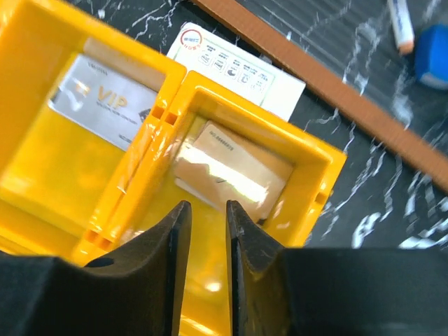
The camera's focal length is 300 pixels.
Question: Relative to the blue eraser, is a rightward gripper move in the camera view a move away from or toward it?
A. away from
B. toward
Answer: B

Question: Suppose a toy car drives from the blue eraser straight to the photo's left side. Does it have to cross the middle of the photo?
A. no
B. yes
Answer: B

